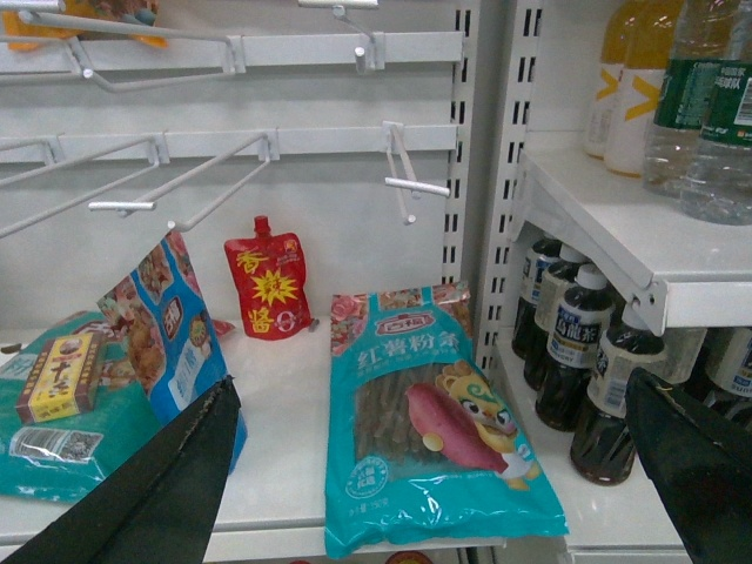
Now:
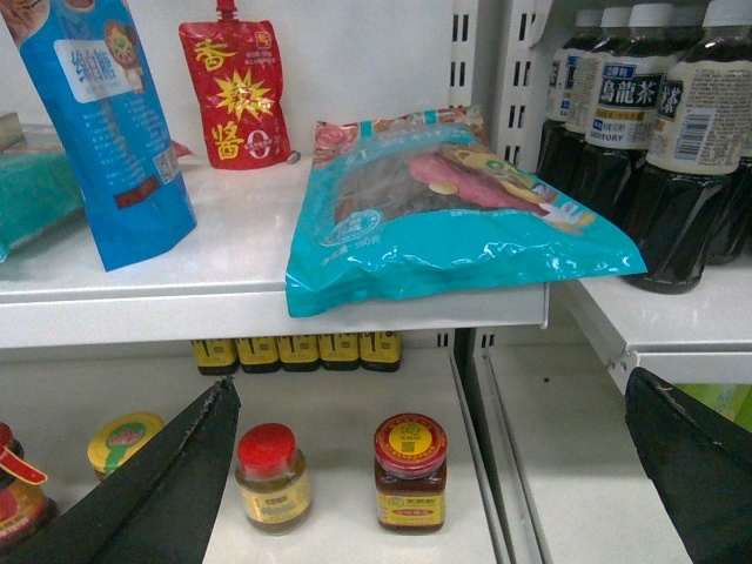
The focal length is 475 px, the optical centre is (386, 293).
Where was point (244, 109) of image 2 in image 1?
[275, 297]
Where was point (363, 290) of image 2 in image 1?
[377, 538]
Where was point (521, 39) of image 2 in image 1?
[500, 231]
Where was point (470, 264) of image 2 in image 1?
[449, 525]
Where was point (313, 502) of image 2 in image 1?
out of view
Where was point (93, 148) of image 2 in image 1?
hidden
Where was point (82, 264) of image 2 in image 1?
hidden
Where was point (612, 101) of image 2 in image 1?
[564, 335]
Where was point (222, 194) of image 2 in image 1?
[261, 383]
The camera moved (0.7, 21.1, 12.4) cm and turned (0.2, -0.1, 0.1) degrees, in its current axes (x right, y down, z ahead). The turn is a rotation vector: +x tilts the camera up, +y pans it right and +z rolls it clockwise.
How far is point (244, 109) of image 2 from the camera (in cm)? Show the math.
Match in image 1: (275, 297)
Lens distortion: small
Without the rotation = (275, 297) rotated by (-0.2, 0.1, -0.1) degrees = (276, 299)
Shift in y = 299 - 109 = 190 px
Pixels from centre = 299 - 293 = 6 px
Depth = (focal length · move down - pixels from centre · move ahead) / shift = (475 · 21.1 - 6 · 12.4) / 190 = (10022.5 - 74.4) / 190 = 9948.1 / 190 = 52.4 cm
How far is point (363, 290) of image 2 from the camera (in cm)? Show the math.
Match in image 1: (377, 538)
Lens distortion: small
Without the rotation = (377, 538) rotated by (-0.2, 0.1, -0.1) degrees = (378, 540)
Shift in y = 540 - 290 = 250 px
Pixels from centre = 540 - 293 = 247 px
Depth = (focal length · move down - pixels from centre · move ahead) / shift = (475 · 21.1 - 247 · 12.4) / 250 = (10022.5 - 3062.8) / 250 = 6959.7 / 250 = 27.8 cm
